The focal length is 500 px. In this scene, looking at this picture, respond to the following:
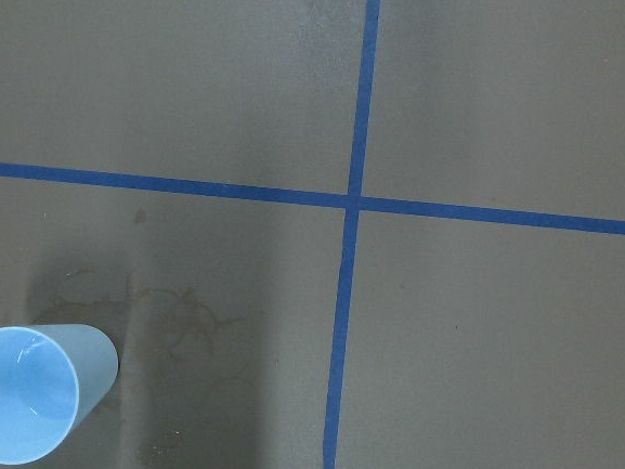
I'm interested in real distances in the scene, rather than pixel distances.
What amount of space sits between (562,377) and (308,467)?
194 mm

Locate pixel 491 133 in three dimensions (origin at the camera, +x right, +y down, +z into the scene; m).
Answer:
(0.131, -0.074, 0.364)

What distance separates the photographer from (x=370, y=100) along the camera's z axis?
366 mm

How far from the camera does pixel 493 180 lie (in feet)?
1.19

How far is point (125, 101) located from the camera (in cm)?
36.8

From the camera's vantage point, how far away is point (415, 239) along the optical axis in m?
0.36

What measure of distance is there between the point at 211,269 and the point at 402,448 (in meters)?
0.19

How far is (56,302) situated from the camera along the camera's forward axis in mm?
367

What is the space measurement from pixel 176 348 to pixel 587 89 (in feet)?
1.17

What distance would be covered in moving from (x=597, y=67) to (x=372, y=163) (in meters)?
0.18

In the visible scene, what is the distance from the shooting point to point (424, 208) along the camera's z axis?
0.36m

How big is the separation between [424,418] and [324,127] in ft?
0.73

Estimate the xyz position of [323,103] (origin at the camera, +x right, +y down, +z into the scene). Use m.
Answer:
(0.008, -0.096, 0.366)

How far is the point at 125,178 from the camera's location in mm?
367

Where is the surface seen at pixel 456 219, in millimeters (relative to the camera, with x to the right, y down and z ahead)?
(105, -11, 363)

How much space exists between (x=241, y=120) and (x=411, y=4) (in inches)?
5.99

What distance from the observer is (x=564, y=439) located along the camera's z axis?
0.36 m

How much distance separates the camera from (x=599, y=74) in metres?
0.36
